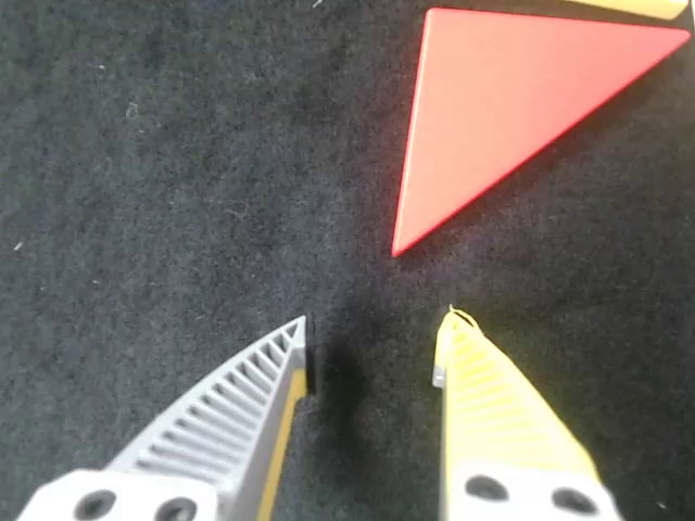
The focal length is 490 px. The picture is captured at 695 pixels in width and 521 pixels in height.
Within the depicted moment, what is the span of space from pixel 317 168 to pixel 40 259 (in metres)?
0.09

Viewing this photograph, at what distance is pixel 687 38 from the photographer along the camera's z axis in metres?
0.12

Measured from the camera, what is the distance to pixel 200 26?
0.15m

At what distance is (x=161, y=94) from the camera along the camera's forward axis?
15.0 centimetres

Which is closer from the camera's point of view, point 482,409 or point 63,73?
point 482,409

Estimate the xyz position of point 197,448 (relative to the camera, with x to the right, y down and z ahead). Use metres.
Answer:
(-0.024, 0.033, 0.085)

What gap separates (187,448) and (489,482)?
0.05 metres

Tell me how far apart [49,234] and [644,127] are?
17.3cm

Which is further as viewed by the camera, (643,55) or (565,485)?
(643,55)

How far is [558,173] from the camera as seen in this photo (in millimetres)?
135

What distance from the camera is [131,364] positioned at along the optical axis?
14.4 centimetres

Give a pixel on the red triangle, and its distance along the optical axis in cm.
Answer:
(512, 107), 12.8 cm

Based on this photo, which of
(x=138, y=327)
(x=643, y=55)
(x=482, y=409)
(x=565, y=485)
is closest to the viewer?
(x=565, y=485)

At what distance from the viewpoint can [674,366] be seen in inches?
5.04

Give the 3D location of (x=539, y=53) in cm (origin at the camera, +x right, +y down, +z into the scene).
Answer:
(5.2, -5.2, 12.8)

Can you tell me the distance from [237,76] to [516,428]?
0.396 feet

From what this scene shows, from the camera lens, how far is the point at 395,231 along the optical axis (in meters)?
0.14

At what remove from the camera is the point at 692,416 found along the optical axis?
126 millimetres
